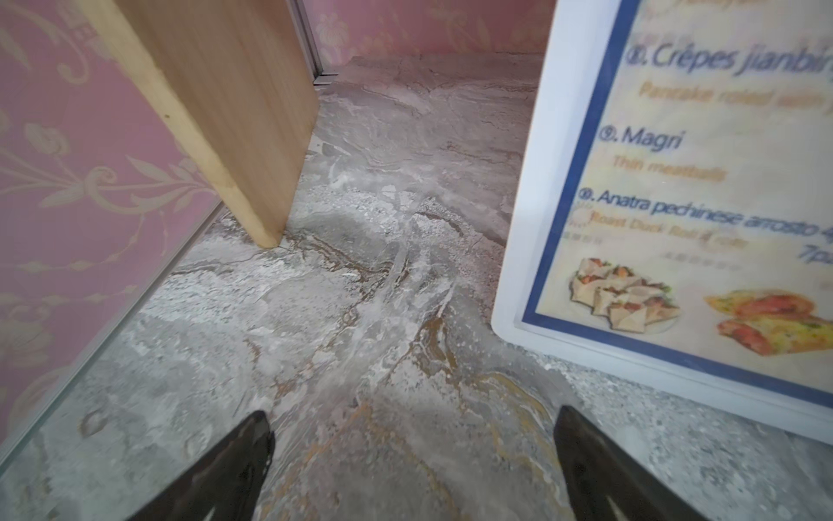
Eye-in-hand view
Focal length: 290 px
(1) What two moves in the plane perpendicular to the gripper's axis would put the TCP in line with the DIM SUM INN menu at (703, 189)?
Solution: Right: 8.0 cm, up: 6.7 cm
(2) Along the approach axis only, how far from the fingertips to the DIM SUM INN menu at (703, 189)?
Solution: Approx. 1.7 cm
